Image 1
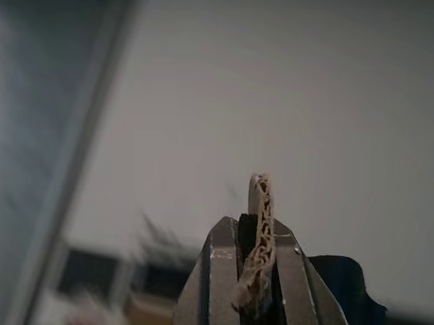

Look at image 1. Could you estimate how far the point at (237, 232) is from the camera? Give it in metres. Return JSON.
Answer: {"answer_m": 0.089}
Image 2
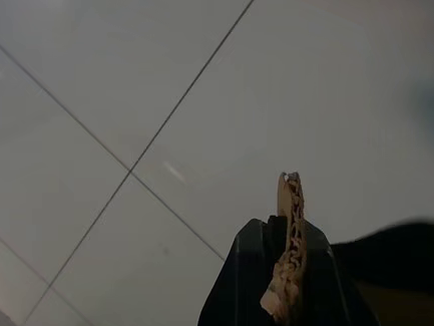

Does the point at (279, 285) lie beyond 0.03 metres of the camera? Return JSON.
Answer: {"answer": true}
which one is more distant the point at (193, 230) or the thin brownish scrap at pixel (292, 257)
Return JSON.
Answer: {"answer": "point at (193, 230)"}
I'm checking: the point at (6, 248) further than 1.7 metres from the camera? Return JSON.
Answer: {"answer": false}
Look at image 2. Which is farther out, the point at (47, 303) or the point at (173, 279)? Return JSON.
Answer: {"answer": "point at (47, 303)"}
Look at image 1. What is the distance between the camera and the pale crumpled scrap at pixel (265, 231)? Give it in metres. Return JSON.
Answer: {"answer_m": 0.082}
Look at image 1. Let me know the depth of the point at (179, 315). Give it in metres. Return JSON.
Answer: {"answer_m": 0.075}
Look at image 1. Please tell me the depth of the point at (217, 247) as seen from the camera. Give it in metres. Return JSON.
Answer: {"answer_m": 0.084}
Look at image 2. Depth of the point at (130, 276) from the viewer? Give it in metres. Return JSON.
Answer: {"answer_m": 0.927}
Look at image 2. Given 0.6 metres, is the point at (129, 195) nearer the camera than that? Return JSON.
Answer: {"answer": false}
